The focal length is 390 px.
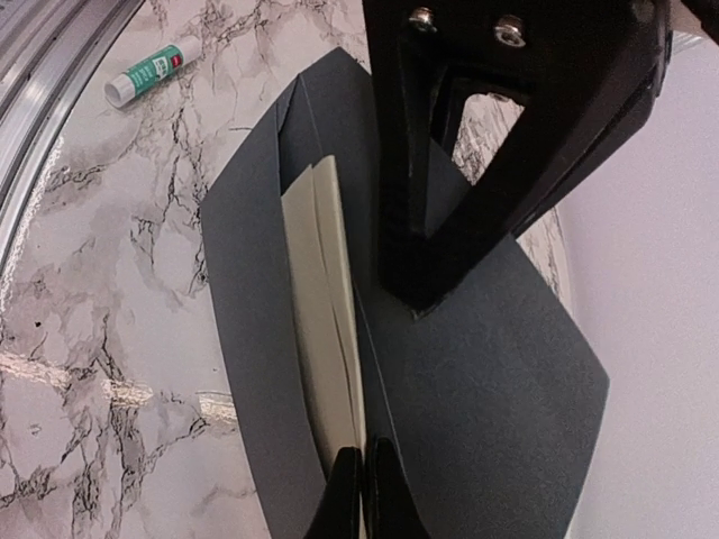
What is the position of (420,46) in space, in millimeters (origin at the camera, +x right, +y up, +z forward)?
(16, 51, 78)

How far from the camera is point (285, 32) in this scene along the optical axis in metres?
0.32

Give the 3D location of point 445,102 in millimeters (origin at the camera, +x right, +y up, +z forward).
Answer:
(25, 43, 93)

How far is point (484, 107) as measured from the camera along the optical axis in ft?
1.84

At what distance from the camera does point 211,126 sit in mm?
251

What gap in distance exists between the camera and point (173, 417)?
0.19 meters

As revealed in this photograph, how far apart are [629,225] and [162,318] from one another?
0.71m

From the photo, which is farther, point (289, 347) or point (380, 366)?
point (289, 347)

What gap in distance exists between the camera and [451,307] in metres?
0.09

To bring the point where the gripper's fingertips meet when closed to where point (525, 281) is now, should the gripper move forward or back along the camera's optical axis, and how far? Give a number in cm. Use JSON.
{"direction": "back", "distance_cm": 2.0}

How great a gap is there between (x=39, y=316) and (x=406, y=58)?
0.20 meters

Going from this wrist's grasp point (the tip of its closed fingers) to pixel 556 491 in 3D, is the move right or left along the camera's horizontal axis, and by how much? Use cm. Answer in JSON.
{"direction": "right", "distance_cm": 4.4}

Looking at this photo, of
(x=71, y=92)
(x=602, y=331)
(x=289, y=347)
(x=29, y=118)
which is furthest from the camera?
(x=602, y=331)

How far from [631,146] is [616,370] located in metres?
0.42

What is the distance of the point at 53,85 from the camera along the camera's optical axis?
7.13 inches

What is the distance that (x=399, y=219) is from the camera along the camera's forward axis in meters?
0.09

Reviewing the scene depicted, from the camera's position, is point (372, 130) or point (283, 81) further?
point (283, 81)

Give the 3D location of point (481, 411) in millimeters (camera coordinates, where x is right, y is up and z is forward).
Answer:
(30, -33, 80)

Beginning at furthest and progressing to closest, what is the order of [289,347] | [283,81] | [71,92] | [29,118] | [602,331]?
[602,331] > [283,81] > [71,92] > [29,118] > [289,347]

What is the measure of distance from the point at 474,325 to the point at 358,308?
0.03 m

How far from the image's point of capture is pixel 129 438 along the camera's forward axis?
0.556ft

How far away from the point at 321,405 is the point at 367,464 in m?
0.02

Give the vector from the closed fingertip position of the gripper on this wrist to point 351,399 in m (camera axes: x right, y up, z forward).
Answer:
(-0.001, 0.017, 0.003)

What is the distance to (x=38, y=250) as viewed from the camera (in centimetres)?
16.2

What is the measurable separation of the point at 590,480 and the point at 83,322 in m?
0.70

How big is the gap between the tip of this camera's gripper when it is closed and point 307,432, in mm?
25

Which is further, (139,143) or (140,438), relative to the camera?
(139,143)
